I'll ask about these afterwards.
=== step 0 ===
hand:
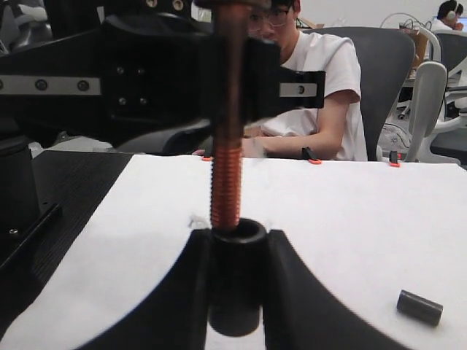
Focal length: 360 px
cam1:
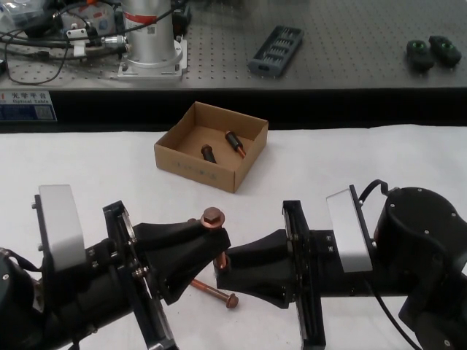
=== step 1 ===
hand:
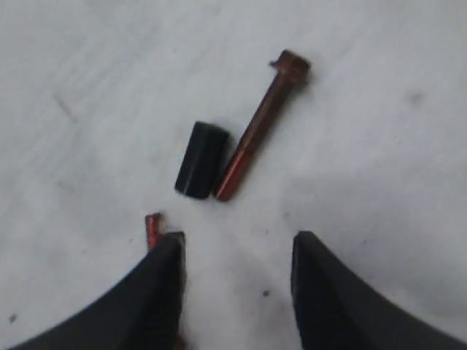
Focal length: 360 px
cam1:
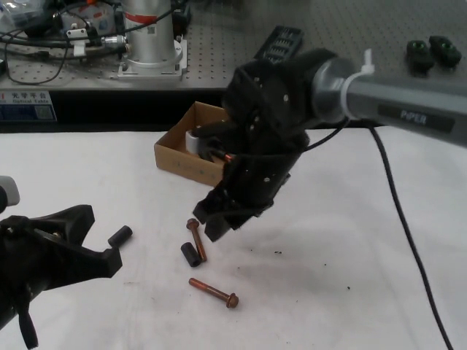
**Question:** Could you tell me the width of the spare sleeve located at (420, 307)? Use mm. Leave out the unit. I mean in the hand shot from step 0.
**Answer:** 19

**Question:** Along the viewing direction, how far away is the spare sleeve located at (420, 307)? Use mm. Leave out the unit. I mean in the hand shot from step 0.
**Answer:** 298

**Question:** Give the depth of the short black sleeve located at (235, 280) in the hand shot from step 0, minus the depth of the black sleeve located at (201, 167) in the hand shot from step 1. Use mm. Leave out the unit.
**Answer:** -68

